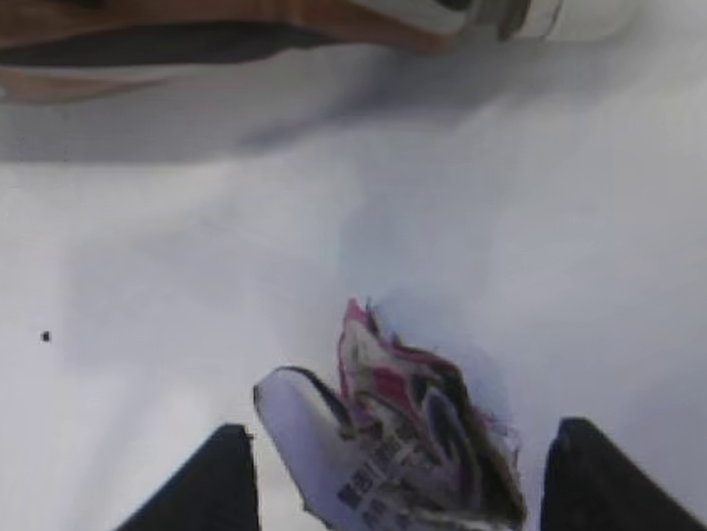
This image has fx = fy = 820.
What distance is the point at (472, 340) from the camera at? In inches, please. Maybe 6.1 inches.
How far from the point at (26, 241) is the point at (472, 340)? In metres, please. The distance is about 0.087 metres.
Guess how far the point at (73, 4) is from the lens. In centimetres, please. Around 11.5 centimetres.
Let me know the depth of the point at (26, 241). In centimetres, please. The depth is 16.2 centimetres.
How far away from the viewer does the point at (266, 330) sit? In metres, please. Its depth is about 0.158 metres.
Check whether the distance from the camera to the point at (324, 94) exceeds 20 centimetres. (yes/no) no
